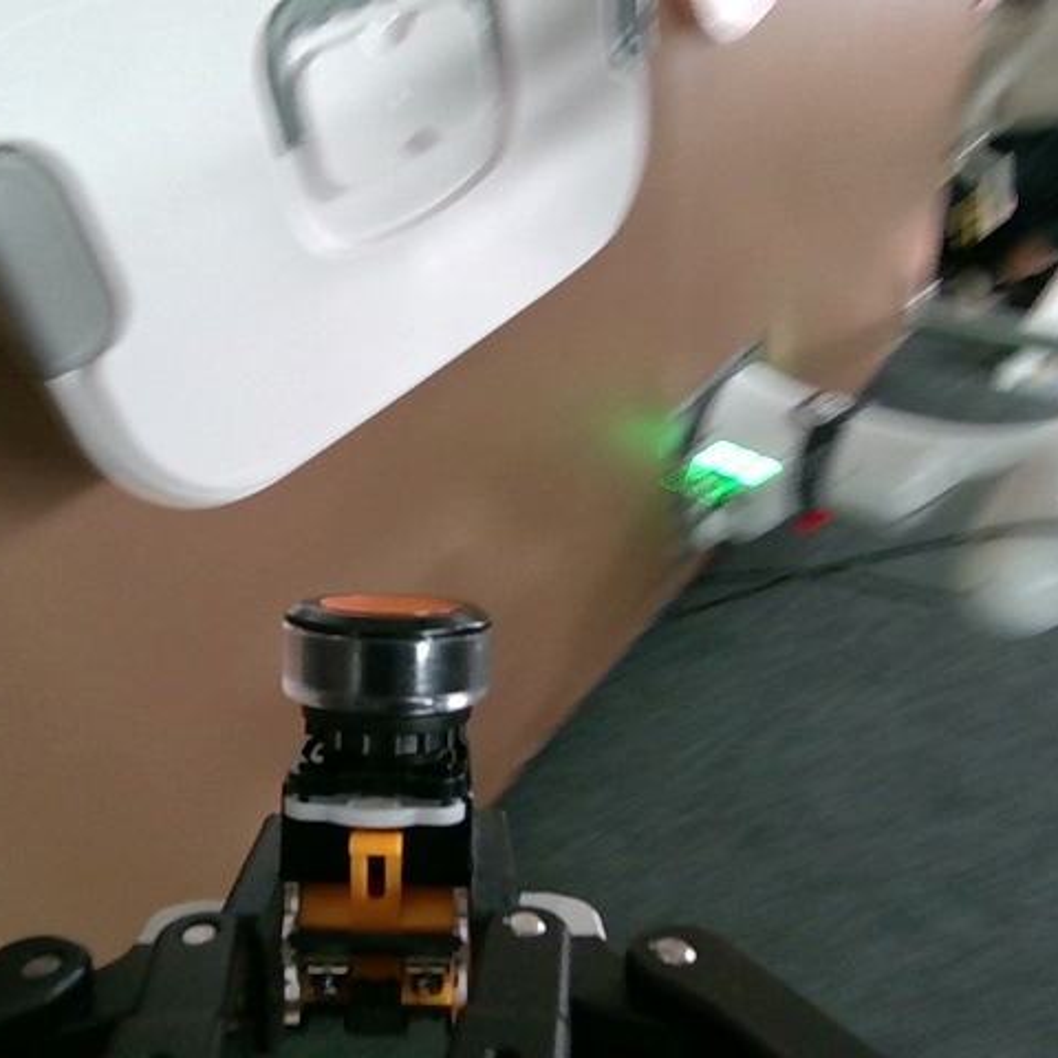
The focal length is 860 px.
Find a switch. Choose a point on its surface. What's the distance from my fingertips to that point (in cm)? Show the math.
Where the fingertips would meet: pixel (385, 860), depth ≈ 16.4 cm
Switch: pixel (386, 640), depth ≈ 13.7 cm
Ahead = object depth - fingertip depth = 13.7 - 16.4 = -2.7 cm
Right of the fingertips ≈ 0.2 cm
Down from the fingertips ≈ -4.6 cm
Distance = sqrt(ahead^2 + right^2 + down^2) = sqrt((-2.7)^2 + 0.2^2 + (-4.6)^2) = 5.3 cm
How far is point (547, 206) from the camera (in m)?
0.42
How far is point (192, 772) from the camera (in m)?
0.59
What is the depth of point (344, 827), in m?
0.13
